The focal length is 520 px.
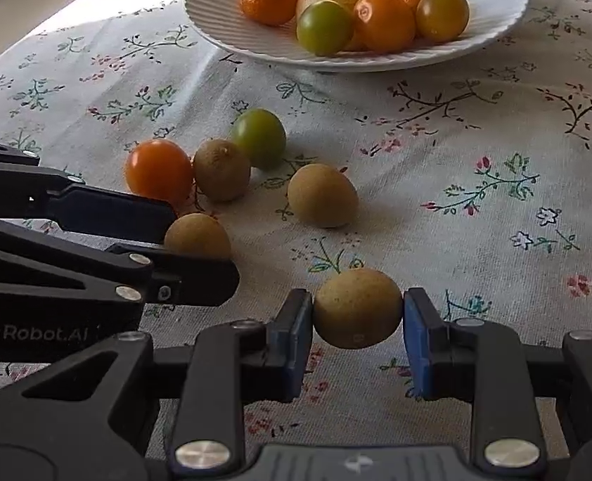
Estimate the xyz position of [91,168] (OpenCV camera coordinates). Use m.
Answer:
(-0.103, -0.034, 0.247)

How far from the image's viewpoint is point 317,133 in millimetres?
247

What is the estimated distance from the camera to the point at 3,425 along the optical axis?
6.1 cm

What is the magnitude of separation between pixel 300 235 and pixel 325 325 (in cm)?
8.2

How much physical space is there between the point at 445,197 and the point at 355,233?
4.1 centimetres

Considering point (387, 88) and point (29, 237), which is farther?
point (387, 88)

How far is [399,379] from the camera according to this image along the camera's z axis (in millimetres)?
164

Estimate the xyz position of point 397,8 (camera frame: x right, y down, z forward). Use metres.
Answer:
(0.049, -0.114, 0.236)

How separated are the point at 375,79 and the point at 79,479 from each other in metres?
0.252

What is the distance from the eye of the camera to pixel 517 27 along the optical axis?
28.3 cm

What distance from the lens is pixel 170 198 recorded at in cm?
21.6

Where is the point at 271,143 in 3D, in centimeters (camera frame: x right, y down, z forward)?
(-1.1, -4.3, 22.8)

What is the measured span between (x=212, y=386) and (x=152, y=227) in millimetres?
132

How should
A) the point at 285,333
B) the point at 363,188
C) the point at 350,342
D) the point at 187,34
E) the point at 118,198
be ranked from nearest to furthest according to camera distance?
the point at 285,333
the point at 350,342
the point at 118,198
the point at 363,188
the point at 187,34

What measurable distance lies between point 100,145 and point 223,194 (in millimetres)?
86

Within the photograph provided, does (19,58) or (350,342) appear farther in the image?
(19,58)

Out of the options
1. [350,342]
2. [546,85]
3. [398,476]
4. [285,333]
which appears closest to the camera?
[398,476]

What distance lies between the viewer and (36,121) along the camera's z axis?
278 millimetres

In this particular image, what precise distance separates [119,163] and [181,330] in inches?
4.09

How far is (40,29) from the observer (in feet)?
1.198

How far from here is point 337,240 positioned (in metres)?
0.207

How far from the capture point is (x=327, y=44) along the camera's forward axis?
243 mm

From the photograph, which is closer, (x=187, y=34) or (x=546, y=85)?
(x=546, y=85)
